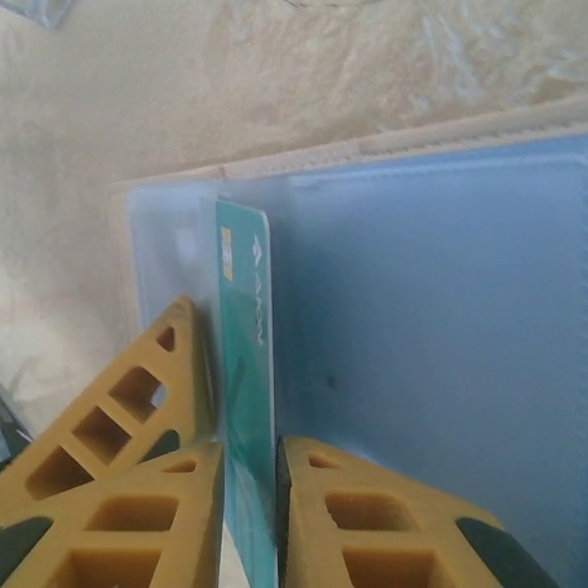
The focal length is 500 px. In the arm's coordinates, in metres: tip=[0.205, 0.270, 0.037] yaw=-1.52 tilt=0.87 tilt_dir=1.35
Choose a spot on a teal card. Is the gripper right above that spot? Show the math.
Teal card: at (244, 234)
Where the gripper would land: (331, 421)
Error right in the picture ≈ -0.013 m
Error up in the picture ≈ 0.041 m
Picture right, in the arm's axes = (cos(yaw), sin(yaw)) = (cos(-1.52), sin(-1.52)) = (0.051, -0.999)
Picture up, in the arm's axes = (-sin(yaw), cos(yaw)) = (0.999, 0.051)
Move = error right × picture right + error up × picture up = -0.013 × (0.051, -0.999) + 0.041 × (0.999, 0.051) = (0.040, 0.015) m
Goal = tip + move = (0.205, 0.270) + (0.040, 0.015) = (0.245, 0.285) m
Distance to move = √(0.040² + 0.015²) = 0.043 m
Lined up (within 0.02 m)? 0.043 ≥ 0.02, so no
